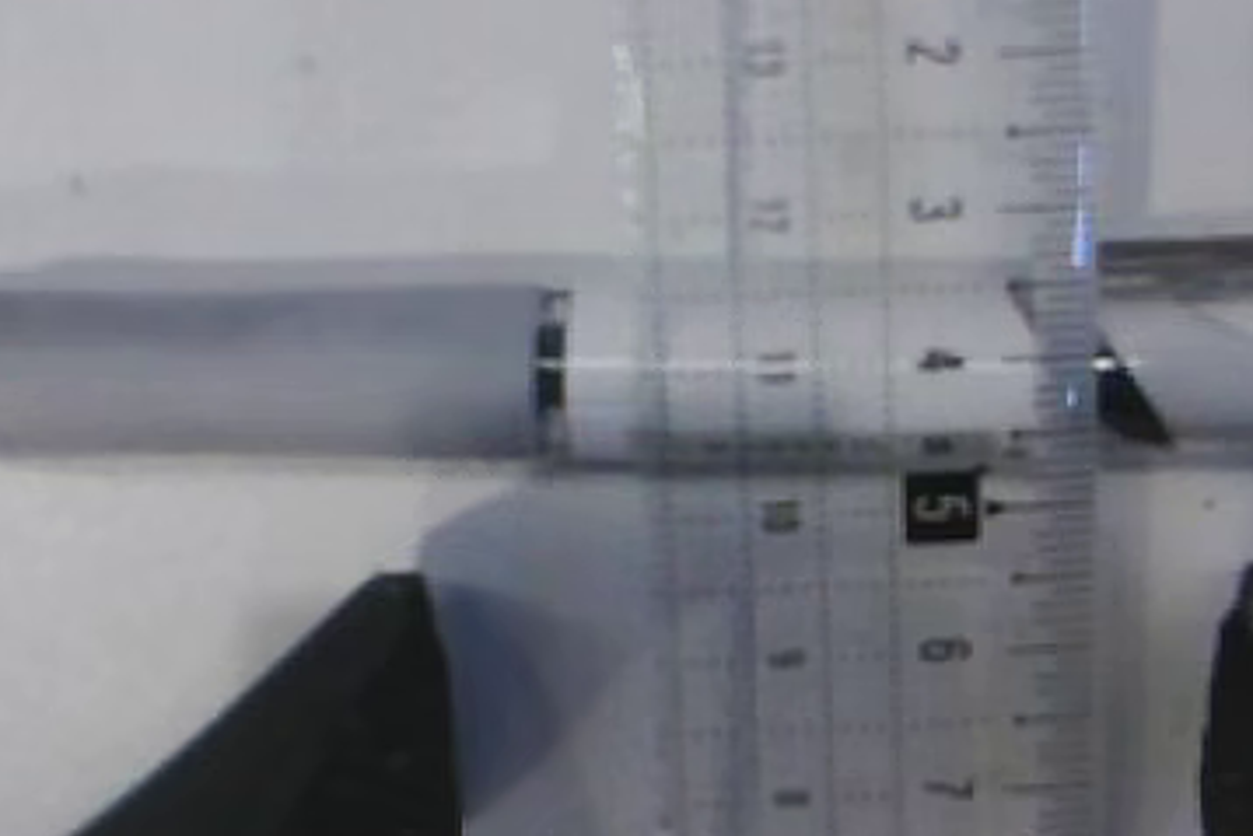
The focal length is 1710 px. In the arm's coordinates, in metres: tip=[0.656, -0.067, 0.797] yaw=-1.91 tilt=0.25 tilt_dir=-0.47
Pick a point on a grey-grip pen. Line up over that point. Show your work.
Grey-grip pen: at (239, 365)
Where the gripper would land: (822, 617)
Offset right in the picture: about -0.038 m
Offset up in the picture: about 0.021 m
Picture right, in the arm's axes = (cos(yaw), sin(yaw)) = (cos(-1.91), sin(-1.91)) = (-0.333, -0.943)
Picture up, in the arm's axes = (-sin(yaw), cos(yaw)) = (0.943, -0.333)
Move = offset right * picture right + offset up * picture up = -0.038 * (-0.333, -0.943) + 0.021 * (0.943, -0.333) = (0.032, 0.029) m
New position = tip + move = (0.656, -0.067) + (0.032, 0.029) = (0.688, -0.038) m
Distance to move = sqrt(0.032^2 + 0.029^2) = 0.043 m
Lined up before the move (within 0.02 m)? 0.043 >= 0.02, so no
